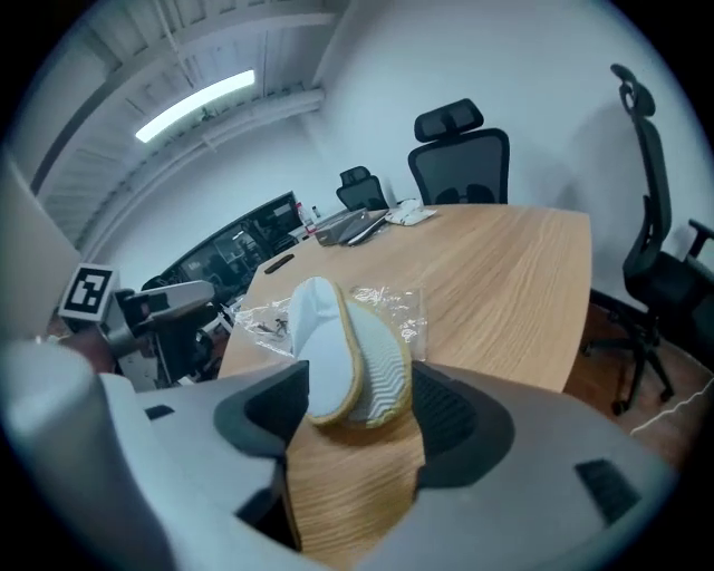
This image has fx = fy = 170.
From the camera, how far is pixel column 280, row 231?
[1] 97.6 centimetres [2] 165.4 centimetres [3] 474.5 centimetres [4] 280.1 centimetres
[4]
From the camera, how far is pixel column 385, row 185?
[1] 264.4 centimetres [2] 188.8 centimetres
[2]
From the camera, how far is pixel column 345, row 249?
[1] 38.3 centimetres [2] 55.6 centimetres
[2]
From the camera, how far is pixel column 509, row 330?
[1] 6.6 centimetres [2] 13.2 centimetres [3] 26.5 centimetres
[2]
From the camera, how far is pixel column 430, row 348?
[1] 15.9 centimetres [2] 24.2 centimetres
[1]
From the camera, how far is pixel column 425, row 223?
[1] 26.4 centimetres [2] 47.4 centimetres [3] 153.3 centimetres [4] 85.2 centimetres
[2]
